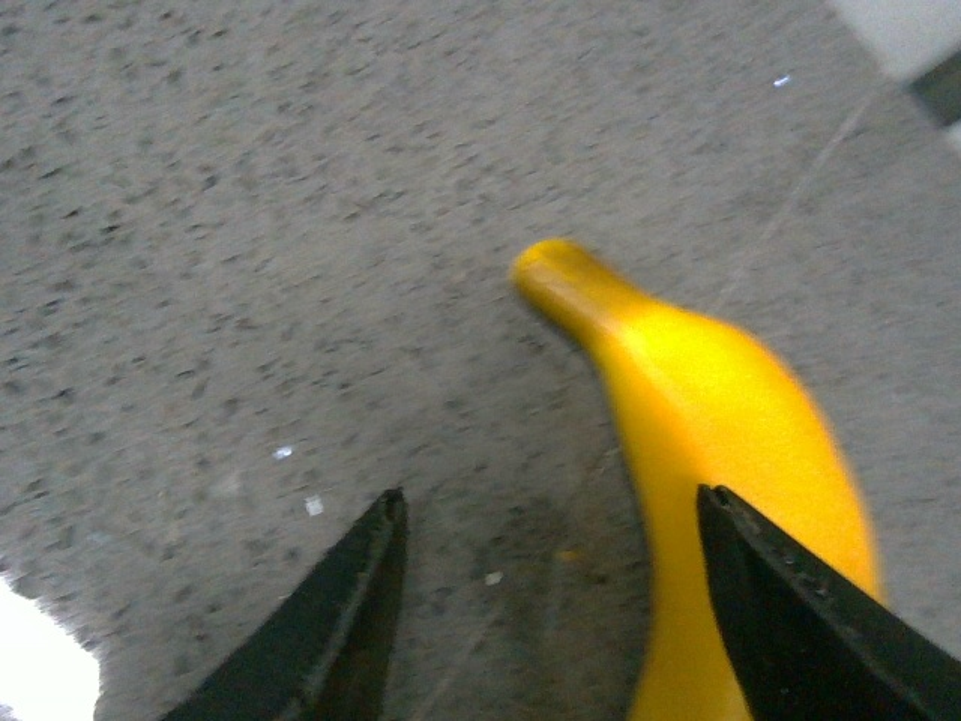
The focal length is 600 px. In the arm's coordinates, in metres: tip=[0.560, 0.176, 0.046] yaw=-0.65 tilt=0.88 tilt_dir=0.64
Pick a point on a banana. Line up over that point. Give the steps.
Banana: at (721, 436)
Spot straight below the gripper: (485, 510)
Error right in the image ≈ 0.038 m
Error up in the image ≈ 0.013 m
Image right, in the arm's axes = (cos(yaw), sin(yaw)) = (cos(-0.65), sin(-0.65)) = (0.796, -0.605)
Image up, in the arm's axes = (-sin(yaw), cos(yaw)) = (0.605, 0.796)
Move = error right · image right + error up · image up = 0.038 · (0.796, -0.605) + 0.013 · (0.605, 0.796) = (0.038, -0.013) m
New position = tip + move = (0.560, 0.176) + (0.038, -0.013) = (0.598, 0.163) m
Length of the move = √(0.038² + (-0.013)²) = 0.040 m
Lined up before the move (within 0.02 m)? 0.040 ≥ 0.02, so no
